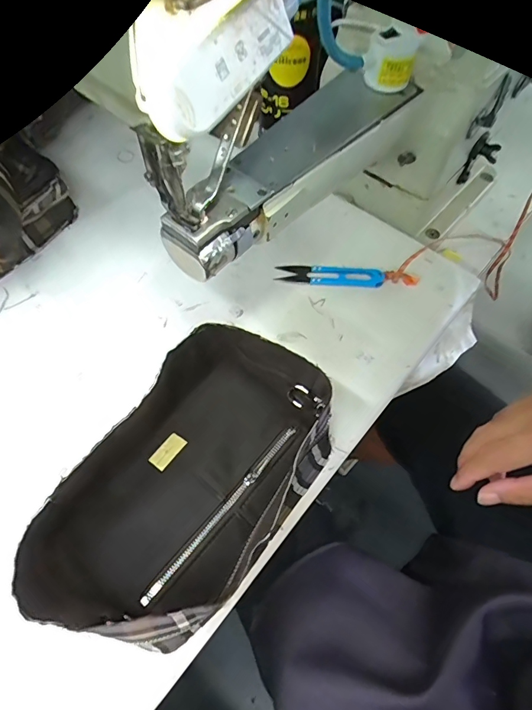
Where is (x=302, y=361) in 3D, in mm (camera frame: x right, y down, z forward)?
(26, 5, 315)

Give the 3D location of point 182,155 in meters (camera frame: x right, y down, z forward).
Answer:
(-0.044, -0.104, 0.231)

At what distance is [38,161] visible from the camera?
0.437 meters

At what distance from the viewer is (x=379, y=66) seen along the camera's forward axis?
1.084ft

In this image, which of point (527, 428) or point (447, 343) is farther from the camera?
point (447, 343)

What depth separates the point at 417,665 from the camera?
344 mm

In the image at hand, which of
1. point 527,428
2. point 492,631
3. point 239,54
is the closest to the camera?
point 239,54

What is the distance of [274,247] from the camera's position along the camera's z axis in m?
0.447

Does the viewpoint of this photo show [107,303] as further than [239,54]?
Yes

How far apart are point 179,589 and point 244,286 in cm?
26.1

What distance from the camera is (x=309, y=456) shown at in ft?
1.070

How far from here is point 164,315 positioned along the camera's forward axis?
410 mm

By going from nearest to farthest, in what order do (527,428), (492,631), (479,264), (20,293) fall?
1. (527,428)
2. (492,631)
3. (20,293)
4. (479,264)

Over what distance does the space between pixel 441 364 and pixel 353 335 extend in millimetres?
107

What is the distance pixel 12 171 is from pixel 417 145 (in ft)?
1.268

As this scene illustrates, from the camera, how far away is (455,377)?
549 millimetres

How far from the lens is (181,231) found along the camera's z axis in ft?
0.894

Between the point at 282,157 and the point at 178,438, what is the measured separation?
0.220 metres

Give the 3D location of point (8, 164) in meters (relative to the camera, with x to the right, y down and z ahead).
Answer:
(-0.256, -0.189, 0.439)

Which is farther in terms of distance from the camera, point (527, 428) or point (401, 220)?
point (401, 220)

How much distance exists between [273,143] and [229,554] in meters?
0.288

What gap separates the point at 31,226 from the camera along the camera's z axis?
1.460 feet
